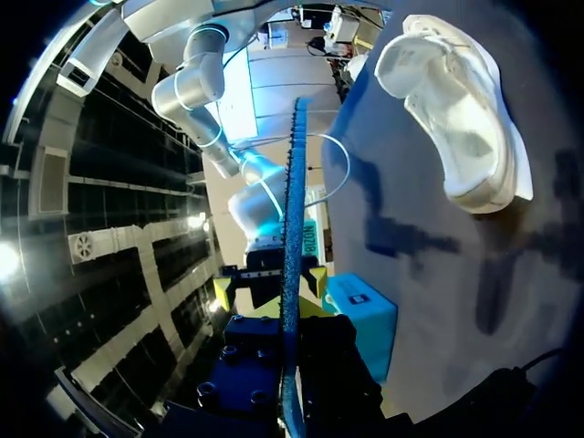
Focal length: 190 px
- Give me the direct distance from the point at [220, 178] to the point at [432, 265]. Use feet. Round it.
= 7
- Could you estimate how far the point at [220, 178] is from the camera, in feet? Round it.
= 7
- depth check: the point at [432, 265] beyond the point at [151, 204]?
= Nope
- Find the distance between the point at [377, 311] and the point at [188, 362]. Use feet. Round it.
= 23
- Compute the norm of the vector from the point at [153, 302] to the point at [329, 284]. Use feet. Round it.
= 18
